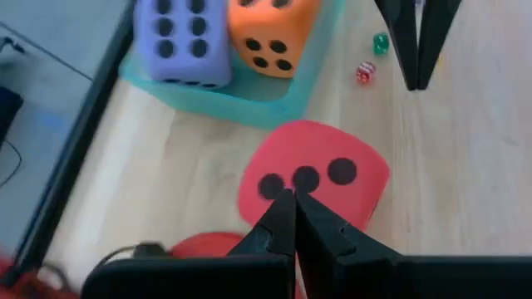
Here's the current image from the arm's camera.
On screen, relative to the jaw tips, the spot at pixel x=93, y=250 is lower.
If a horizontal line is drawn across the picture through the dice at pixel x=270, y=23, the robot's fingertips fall below it.
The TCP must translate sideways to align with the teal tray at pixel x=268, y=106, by 1.0 cm to the left.
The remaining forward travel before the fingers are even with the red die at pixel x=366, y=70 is 16.6 cm.
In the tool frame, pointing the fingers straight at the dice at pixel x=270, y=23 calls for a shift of 0.9 cm to the left and 7.9 cm up.
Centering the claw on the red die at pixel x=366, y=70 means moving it 8.2 cm to the right and 4.2 cm up.
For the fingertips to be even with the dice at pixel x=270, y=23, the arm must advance 14.5 cm.
